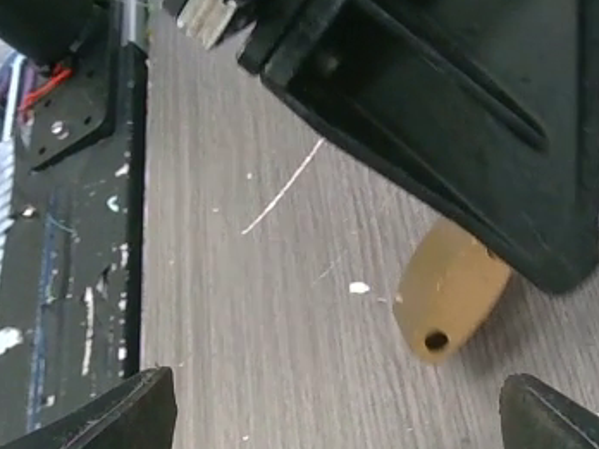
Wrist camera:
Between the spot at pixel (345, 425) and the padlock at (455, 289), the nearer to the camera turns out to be the padlock at (455, 289).
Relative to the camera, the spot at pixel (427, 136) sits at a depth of 13.6 cm.
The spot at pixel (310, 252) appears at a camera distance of 28.1 cm.
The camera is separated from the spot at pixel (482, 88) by 12.8 cm.
